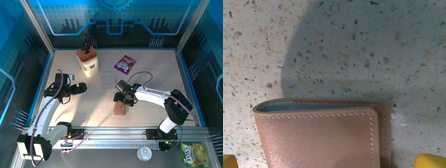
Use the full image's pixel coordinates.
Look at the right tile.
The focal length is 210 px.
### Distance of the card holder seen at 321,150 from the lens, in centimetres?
11.1 cm

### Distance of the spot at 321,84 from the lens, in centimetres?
12.1 cm

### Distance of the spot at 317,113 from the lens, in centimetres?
10.5 cm

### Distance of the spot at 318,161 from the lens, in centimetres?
11.3 cm

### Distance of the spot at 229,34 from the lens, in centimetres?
12.4 cm

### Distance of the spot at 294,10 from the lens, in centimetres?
11.1 cm

